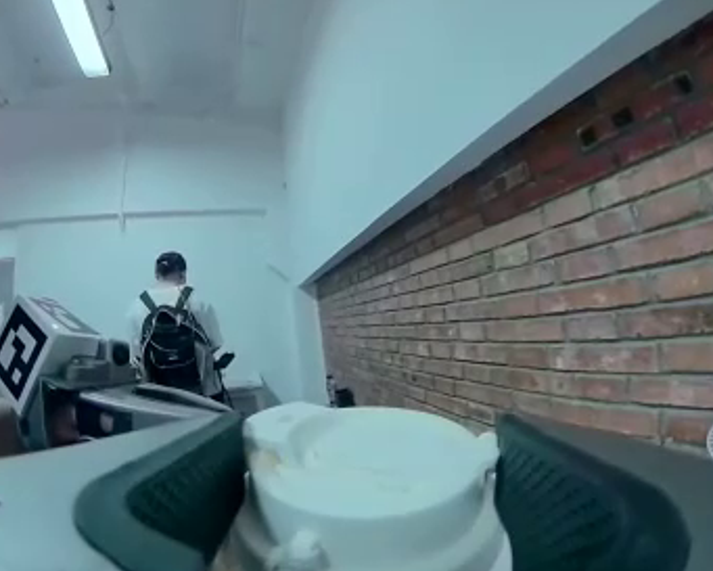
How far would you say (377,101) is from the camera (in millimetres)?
919

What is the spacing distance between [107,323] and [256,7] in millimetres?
2433

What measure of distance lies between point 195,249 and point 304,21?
1.851 m

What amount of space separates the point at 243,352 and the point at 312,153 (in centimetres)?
155.1

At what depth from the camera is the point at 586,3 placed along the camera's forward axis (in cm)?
28.0

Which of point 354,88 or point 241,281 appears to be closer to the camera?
point 354,88

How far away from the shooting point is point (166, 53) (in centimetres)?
174.0

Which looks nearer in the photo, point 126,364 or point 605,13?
point 126,364

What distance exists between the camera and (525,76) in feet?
1.360

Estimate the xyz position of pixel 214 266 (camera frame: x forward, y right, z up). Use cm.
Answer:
(235.9, -111.1, 13.3)

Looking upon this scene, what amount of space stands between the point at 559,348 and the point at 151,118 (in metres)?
3.180

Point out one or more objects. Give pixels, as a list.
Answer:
- lid (369, 505)

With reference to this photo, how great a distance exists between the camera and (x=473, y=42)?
50.4 cm

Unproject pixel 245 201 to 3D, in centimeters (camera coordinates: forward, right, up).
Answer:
(249.9, -93.0, 68.4)

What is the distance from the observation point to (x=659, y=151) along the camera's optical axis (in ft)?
1.117

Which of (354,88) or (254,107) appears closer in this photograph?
(354,88)

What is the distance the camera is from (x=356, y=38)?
1024 millimetres

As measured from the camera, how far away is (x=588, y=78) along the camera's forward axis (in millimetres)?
361
